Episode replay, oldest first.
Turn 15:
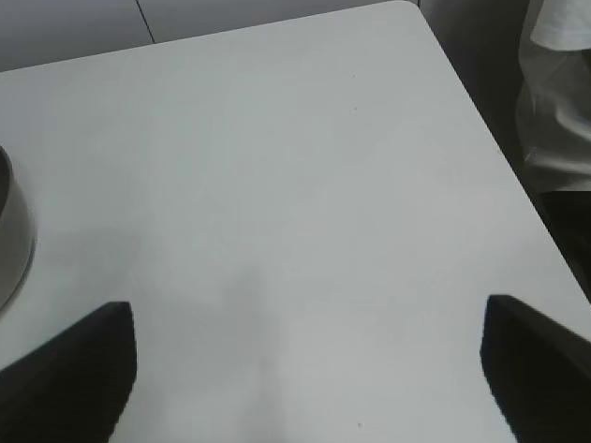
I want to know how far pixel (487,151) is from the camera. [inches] approximately 18.2 inches
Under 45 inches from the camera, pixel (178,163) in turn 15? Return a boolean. true
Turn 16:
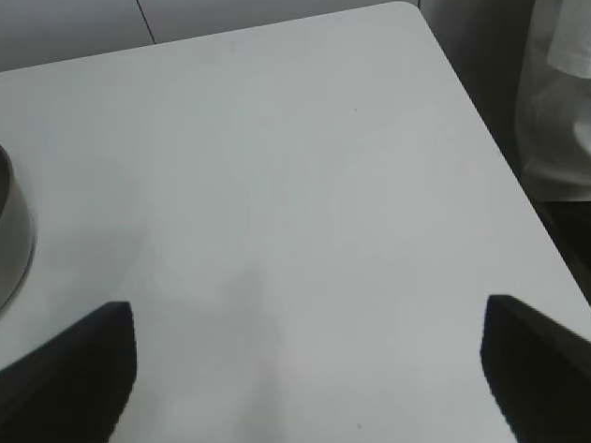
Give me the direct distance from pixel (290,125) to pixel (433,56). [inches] approximately 8.1 inches
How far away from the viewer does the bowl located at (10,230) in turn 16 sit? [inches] approximately 15.5 inches
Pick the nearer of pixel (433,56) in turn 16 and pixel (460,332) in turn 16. pixel (460,332) in turn 16
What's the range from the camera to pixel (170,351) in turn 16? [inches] approximately 14.1 inches
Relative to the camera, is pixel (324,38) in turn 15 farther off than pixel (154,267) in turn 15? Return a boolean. true
